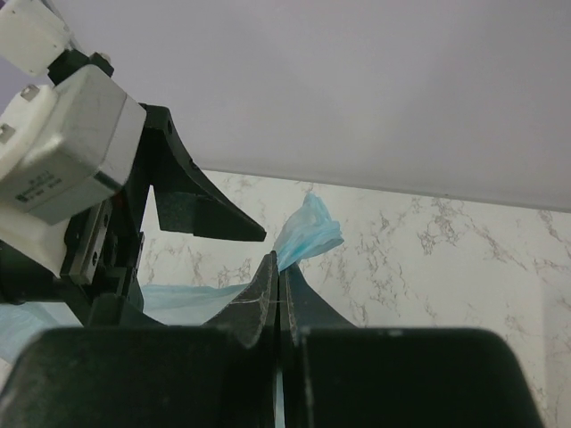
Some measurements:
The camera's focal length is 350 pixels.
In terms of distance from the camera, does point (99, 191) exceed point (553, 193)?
no
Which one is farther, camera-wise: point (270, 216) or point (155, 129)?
point (270, 216)
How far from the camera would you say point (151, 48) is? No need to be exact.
roughly 691 mm
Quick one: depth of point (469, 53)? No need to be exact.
roughly 482 mm
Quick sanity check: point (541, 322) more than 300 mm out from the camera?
yes
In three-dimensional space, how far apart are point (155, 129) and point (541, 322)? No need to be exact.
roughly 542 mm
